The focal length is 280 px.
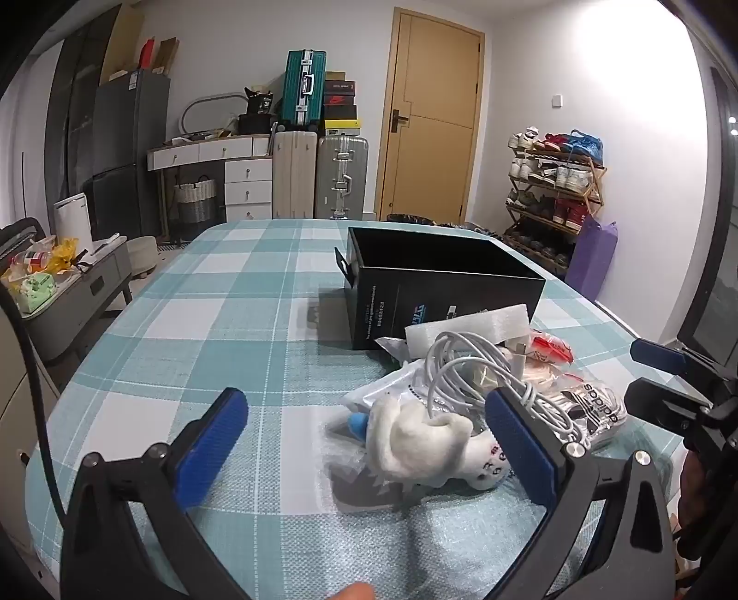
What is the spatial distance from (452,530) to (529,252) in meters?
1.859

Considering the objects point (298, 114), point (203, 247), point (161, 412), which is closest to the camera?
point (161, 412)

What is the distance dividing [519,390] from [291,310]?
220 millimetres

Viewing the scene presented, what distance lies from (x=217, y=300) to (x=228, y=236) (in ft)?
0.852

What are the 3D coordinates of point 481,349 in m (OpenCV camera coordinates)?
(0.071, 0.026, 0.164)

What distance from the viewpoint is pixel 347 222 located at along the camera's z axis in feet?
2.076

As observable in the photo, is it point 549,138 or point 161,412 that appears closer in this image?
point 161,412

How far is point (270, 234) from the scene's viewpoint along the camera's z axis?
0.503 metres

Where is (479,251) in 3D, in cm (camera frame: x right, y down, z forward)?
(13.8, -6.8, 32.7)

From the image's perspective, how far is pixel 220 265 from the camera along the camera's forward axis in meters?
0.363

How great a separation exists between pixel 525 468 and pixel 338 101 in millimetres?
2215

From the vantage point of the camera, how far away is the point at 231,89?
5.197 ft

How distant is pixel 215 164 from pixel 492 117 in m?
2.470

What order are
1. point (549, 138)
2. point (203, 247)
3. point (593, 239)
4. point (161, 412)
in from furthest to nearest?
1. point (549, 138)
2. point (593, 239)
3. point (203, 247)
4. point (161, 412)

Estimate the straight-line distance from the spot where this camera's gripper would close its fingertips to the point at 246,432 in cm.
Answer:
8.8

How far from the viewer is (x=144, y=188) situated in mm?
1506

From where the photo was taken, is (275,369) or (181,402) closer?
(181,402)

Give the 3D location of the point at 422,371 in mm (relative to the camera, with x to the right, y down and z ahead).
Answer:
(35, 42, 178)

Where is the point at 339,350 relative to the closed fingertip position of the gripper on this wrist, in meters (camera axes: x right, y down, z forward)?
(-0.023, 0.001, 0.102)

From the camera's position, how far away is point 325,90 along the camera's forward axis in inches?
63.00

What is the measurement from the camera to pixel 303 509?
11.4cm

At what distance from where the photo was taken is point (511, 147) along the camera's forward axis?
1.549 meters

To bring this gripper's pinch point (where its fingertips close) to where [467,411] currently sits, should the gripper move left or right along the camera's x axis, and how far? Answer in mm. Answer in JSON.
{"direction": "right", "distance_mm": 62}

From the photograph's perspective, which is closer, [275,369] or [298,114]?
[275,369]

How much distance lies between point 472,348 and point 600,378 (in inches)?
7.70

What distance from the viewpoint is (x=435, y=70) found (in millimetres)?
1841

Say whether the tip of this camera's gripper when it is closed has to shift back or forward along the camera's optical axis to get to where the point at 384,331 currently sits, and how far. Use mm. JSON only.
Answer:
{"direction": "forward", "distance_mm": 99}
